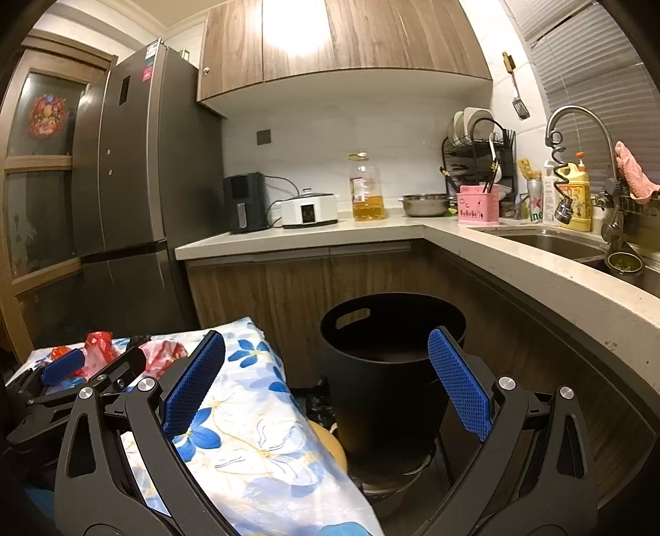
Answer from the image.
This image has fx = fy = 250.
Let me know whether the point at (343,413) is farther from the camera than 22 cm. yes
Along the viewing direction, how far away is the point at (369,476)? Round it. 35 cm
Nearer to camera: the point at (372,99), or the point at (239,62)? the point at (239,62)
